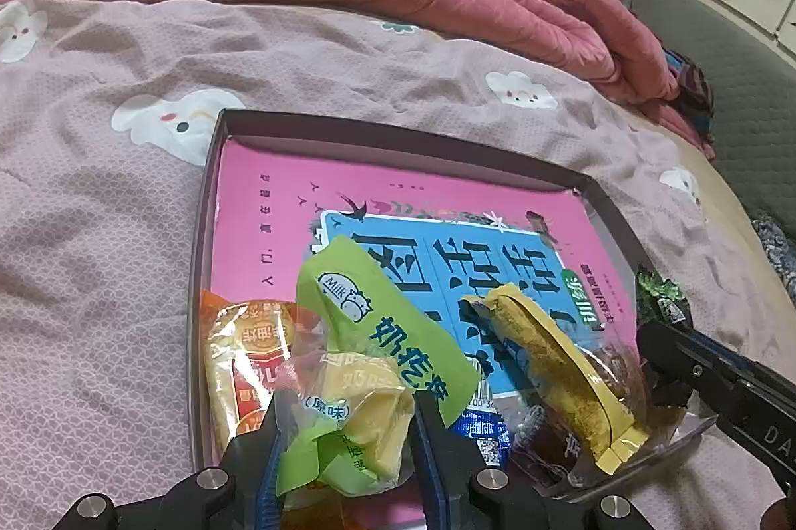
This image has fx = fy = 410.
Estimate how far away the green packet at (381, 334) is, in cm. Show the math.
Physical span ≈ 7.4 cm
Edges: (307, 260), (461, 414)
Apparent span = sqrt((461 - 307)^2 + (414 - 260)^2) = 218 px
Depth = focal length * physical span / apparent span = 410 * 7.4 / 218 = 13.9 cm
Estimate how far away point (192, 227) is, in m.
0.182
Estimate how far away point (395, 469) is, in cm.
9.8
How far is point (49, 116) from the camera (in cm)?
19.9
